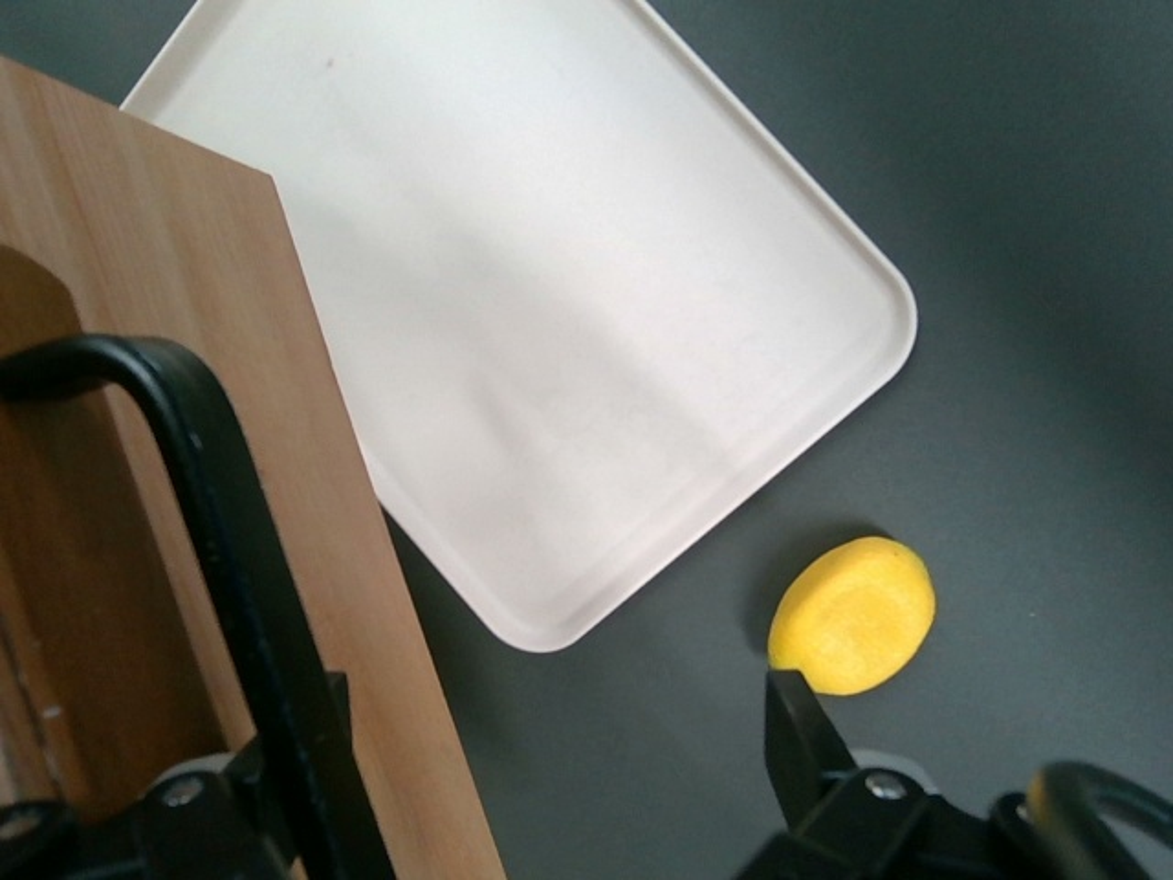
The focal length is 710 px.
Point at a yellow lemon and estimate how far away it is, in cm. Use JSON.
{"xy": [853, 618], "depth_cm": 31.2}
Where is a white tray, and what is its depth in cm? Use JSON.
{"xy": [596, 307], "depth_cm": 35.5}
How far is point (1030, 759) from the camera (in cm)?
34.2
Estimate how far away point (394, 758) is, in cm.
18.9
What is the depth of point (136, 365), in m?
0.11
